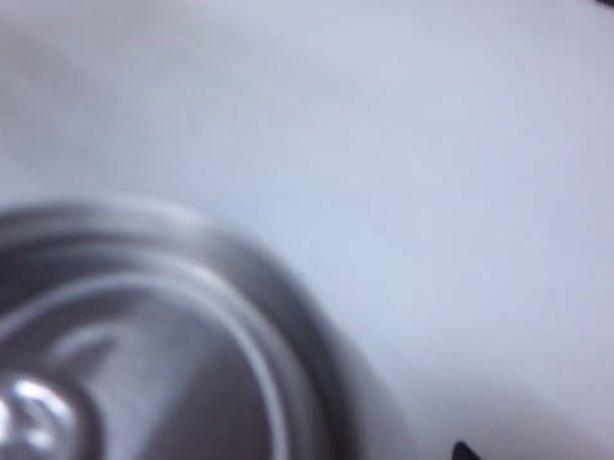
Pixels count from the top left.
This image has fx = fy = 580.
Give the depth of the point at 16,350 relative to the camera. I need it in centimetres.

about 18.6cm

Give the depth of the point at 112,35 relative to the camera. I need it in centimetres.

about 32.8cm

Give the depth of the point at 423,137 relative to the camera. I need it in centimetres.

about 24.4cm

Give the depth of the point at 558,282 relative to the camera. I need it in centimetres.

about 19.0cm

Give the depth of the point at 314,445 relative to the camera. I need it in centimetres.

about 15.9cm

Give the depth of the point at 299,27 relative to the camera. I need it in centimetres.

about 31.5cm

